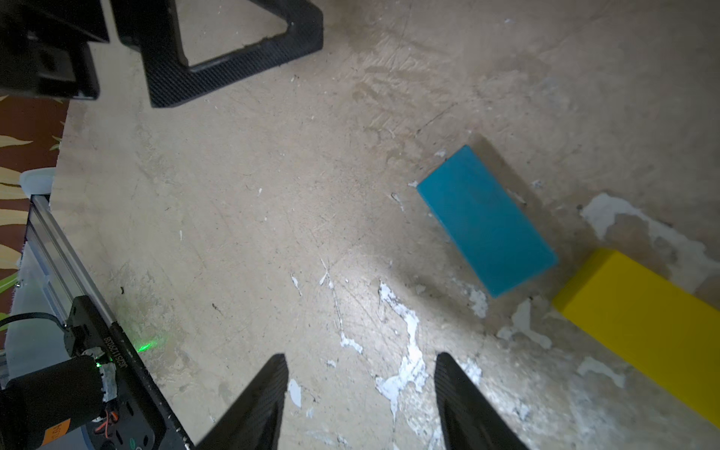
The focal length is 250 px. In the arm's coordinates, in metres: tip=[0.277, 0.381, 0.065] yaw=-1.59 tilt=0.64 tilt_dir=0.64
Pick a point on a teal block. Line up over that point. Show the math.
Teal block: at (486, 222)
Going straight down, the gripper lands at: (399, 322)
Offset right in the image ≈ 0.044 m
Offset up in the image ≈ 0.052 m
Image right, in the arm's axes = (cos(yaw), sin(yaw)) = (cos(-1.59), sin(-1.59)) = (-0.019, -1.000)
Image up, in the arm's axes = (-sin(yaw), cos(yaw)) = (1.000, -0.019)
Move = offset right × image right + offset up × image up = 0.044 × (-0.019, -1.000) + 0.052 × (1.000, -0.019) = (0.051, -0.045) m
Goal = tip + move = (0.277, 0.381) + (0.051, -0.045) = (0.328, 0.336) m
Length of the move = √(0.051² + (-0.045)²) = 0.068 m
Lined up to begin with (within 0.02 m)? 0.068 ≥ 0.02, so no
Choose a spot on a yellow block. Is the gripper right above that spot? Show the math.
Yellow block: at (643, 323)
Going straight down, the gripper lands at: (399, 322)
Offset right in the image ≈ 0.094 m
Offset up in the image ≈ 0.018 m
Image right, in the arm's axes = (cos(yaw), sin(yaw)) = (cos(-1.59), sin(-1.59)) = (-0.019, -1.000)
Image up, in the arm's axes = (-sin(yaw), cos(yaw)) = (1.000, -0.019)
Move = offset right × image right + offset up × image up = 0.094 × (-0.019, -1.000) + 0.018 × (1.000, -0.019) = (0.016, -0.094) m
Goal = tip + move = (0.277, 0.381) + (0.016, -0.094) = (0.293, 0.287) m
Length of the move = √(0.016² + (-0.094)²) = 0.095 m
Lined up (within 0.02 m)? 0.095 ≥ 0.02, so no
